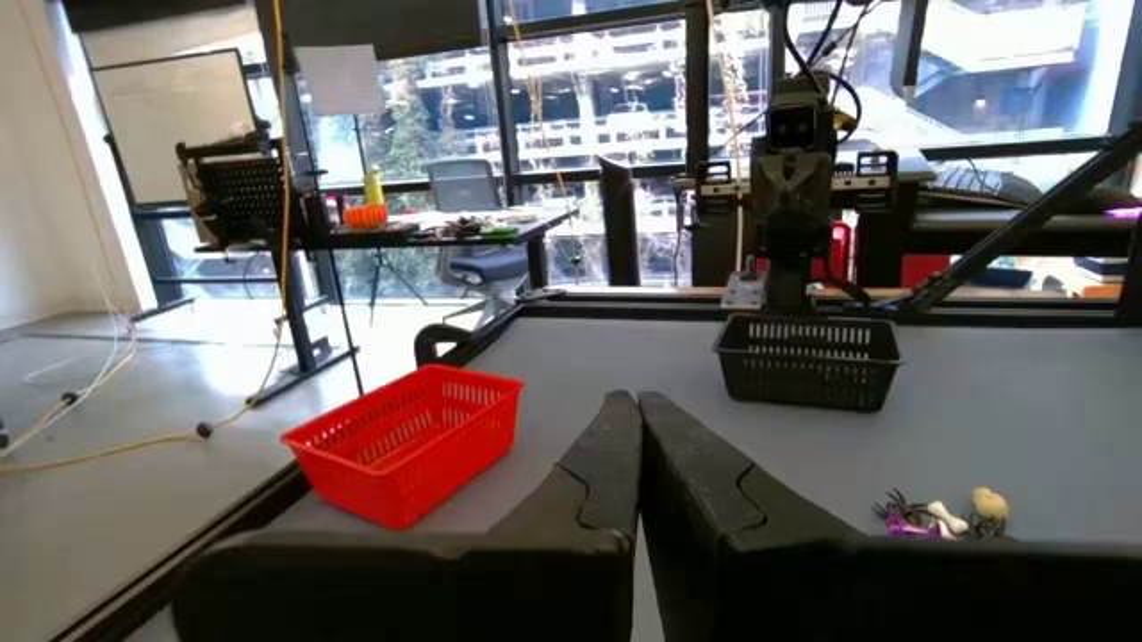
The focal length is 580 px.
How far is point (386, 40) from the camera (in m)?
3.186
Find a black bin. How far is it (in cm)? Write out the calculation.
Pixel: (798, 359)
Edges: (719, 357), (895, 367)
Size in the image = √((895 - 719)² + (367 - 357)²) = 176 px
Physical size ≈ 14.0 cm
Distance from the camera = focal length · physical size / size in the image = 580 · 14.0 / 176 = 46.1 cm
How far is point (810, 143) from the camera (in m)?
0.546
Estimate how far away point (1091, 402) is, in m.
0.474
